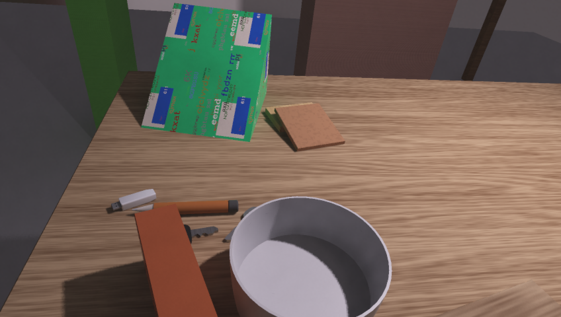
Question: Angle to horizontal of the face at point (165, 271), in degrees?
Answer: about 0°

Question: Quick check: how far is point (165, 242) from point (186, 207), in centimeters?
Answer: about 8.8 cm

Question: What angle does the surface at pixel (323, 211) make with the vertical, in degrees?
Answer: about 3°

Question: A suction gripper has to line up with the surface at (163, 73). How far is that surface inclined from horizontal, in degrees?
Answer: about 39°

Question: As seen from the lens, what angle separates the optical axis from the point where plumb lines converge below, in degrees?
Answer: about 55°

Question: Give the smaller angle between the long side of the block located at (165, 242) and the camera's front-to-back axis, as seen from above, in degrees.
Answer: about 30°

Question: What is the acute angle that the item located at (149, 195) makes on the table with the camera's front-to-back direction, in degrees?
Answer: about 52°

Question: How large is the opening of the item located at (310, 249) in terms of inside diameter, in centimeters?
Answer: about 10.4 cm

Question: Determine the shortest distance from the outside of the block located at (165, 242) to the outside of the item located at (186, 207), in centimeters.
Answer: about 3.9 cm

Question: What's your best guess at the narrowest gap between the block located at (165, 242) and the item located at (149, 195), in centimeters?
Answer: about 6.3 cm

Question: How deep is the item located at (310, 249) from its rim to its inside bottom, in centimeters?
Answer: about 3.9 cm

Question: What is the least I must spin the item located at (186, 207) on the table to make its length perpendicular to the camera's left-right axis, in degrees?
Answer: about 78°

